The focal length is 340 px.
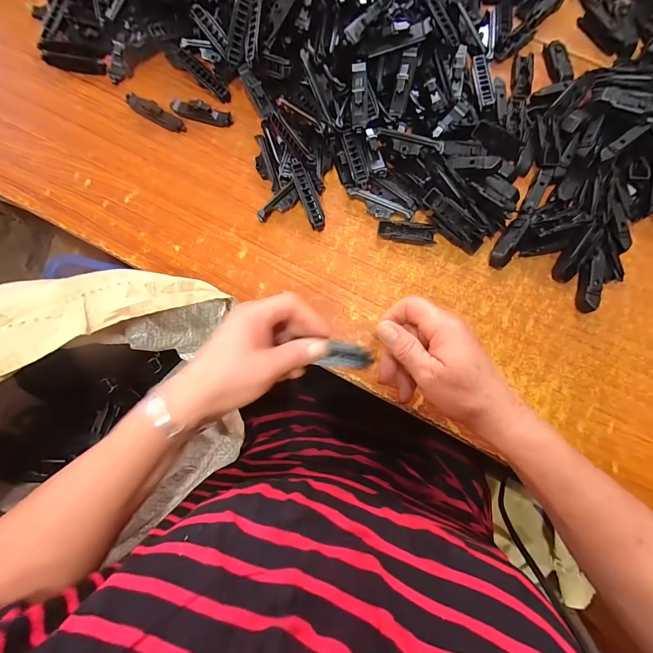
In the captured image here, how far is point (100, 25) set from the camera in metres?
0.42

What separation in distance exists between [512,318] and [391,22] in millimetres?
350

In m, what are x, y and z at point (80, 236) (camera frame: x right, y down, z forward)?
(-0.292, -0.107, 0.400)

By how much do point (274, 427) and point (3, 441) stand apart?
1.178 feet

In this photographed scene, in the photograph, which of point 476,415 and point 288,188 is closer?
point 476,415

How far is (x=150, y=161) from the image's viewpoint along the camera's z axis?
419 millimetres

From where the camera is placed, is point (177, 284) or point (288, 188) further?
point (288, 188)

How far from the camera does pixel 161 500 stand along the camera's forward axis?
346 millimetres

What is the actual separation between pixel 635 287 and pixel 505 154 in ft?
0.69

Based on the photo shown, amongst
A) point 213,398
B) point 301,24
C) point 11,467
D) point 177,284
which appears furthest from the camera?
point 11,467

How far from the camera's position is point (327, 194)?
1.341ft

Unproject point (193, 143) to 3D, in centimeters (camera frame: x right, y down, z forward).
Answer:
(-16.7, -23.0, 42.5)

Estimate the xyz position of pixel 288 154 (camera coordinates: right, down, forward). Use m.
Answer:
(-0.045, -0.199, 0.393)

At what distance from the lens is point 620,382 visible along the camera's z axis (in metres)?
0.36

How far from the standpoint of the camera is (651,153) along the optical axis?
37.8 centimetres

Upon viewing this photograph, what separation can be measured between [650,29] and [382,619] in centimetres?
68.0

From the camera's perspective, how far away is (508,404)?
251 millimetres

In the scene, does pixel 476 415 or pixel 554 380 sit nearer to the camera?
pixel 476 415

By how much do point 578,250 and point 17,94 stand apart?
2.309ft

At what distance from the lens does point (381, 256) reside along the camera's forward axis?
1.299 ft

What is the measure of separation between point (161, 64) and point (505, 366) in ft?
1.88

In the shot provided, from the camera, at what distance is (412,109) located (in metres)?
0.39

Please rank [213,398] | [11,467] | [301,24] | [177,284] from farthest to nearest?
[11,467] → [301,24] → [177,284] → [213,398]
